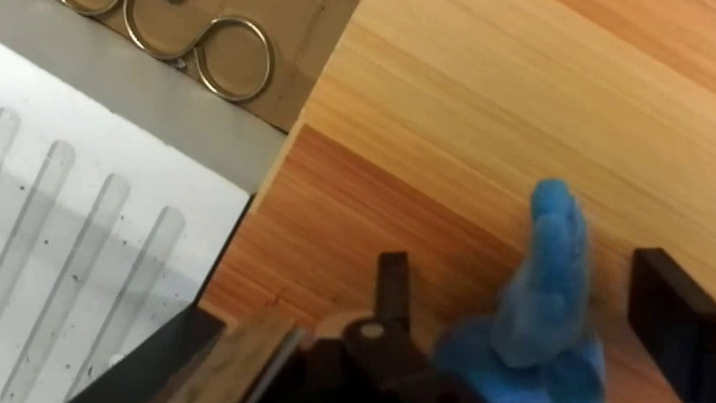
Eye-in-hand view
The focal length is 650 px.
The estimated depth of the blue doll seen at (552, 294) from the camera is 0.133 meters.
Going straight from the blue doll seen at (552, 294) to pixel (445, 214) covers 0.060 meters.
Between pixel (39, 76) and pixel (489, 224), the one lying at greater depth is pixel (39, 76).
